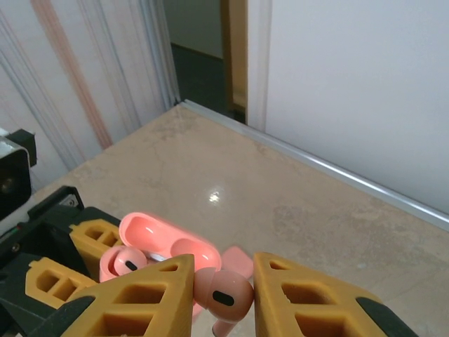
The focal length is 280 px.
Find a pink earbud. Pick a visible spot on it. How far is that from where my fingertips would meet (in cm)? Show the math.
Where the fingertips would meet: at (224, 266), depth: about 9.4 cm
Pink earbud: at (223, 291), depth: about 8.7 cm
Ahead = object depth - fingertip depth = 8.7 - 9.4 = -0.7 cm
Right of the fingertips: about -0.1 cm
Down from the fingertips: about 0.6 cm
Straight-line distance = sqrt(ahead^2 + right^2 + down^2) = sqrt((-0.7)^2 + (-0.1)^2 + 0.6^2) = 0.9 cm
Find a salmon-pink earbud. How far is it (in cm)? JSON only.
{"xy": [130, 259], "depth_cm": 14.0}
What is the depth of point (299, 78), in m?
0.635
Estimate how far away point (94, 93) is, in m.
0.703
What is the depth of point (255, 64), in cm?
69.8
